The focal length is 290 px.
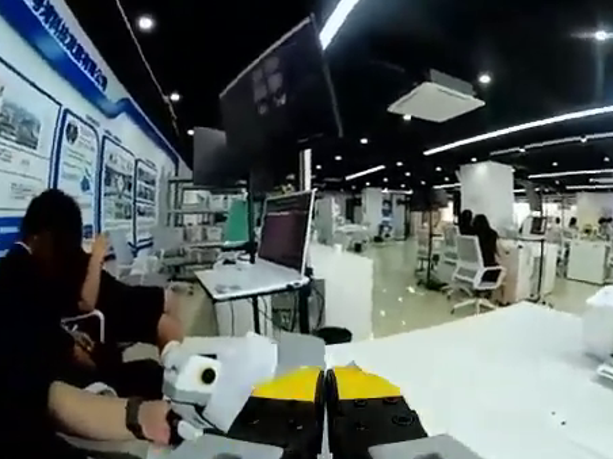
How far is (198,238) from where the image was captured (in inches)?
192.78

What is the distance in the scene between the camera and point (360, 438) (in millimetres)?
62

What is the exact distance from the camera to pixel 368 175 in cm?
514.7

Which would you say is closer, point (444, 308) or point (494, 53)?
point (494, 53)

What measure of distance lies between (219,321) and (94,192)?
1608 millimetres

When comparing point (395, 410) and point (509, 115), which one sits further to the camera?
point (509, 115)

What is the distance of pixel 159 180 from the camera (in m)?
4.22

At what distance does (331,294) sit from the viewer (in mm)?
2101

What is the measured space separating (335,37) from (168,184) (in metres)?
4.08

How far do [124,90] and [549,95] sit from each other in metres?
5.23

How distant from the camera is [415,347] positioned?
0.62 m

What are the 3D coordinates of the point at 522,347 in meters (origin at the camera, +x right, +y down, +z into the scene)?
(0.534, 0.292, 0.514)

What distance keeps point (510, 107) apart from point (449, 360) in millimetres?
4264

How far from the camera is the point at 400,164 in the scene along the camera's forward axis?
17.184 feet

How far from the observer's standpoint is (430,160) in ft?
17.31

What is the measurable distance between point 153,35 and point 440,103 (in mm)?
3318

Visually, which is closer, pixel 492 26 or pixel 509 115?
pixel 492 26

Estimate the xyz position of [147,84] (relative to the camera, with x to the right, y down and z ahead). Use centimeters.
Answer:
(-205.3, -185.2, 288.8)

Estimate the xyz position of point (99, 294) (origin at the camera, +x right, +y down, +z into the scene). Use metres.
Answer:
(-1.092, 0.326, 1.183)

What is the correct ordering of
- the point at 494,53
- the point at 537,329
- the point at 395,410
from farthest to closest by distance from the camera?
the point at 494,53 > the point at 537,329 > the point at 395,410

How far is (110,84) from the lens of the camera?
2.03m

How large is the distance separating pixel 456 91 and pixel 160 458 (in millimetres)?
3514

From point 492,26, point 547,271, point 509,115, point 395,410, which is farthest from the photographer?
point 509,115
